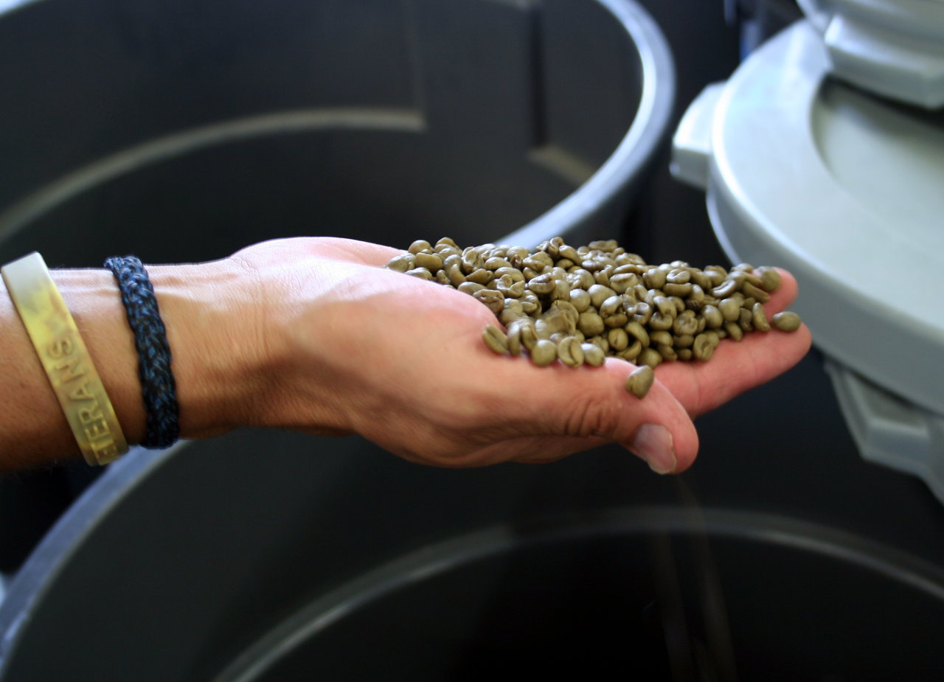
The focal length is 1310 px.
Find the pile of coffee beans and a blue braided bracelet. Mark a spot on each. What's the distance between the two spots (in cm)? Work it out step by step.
Pile of coffee beans: at (602, 302), depth ~ 43.2 cm
Blue braided bracelet: at (148, 350), depth ~ 41.2 cm
Gap in the image plane ~ 14.6 cm
Depth gap = 43.2 - 41.2 = 2.0 cm
Total distance = sqrt(gap in the image plane**2 + depth gap**2) = sqrt(14.6**2 + 2.0**2) = 14.7 cm
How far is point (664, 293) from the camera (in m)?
0.447
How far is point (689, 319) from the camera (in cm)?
42.9
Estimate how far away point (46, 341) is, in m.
0.404
